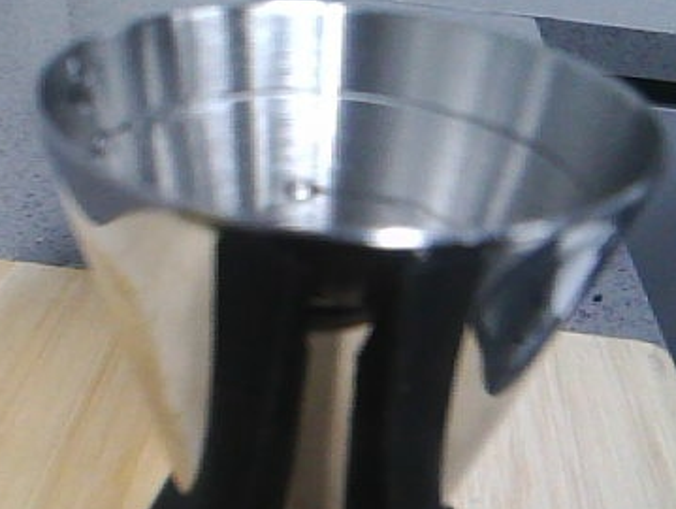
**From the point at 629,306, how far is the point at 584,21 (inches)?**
16.9 in

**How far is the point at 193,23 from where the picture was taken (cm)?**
11.1 cm

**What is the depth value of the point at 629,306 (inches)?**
14.8 in

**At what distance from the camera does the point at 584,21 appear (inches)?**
29.4 in

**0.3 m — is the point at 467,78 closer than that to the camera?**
Yes

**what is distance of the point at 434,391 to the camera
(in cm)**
7.2 cm

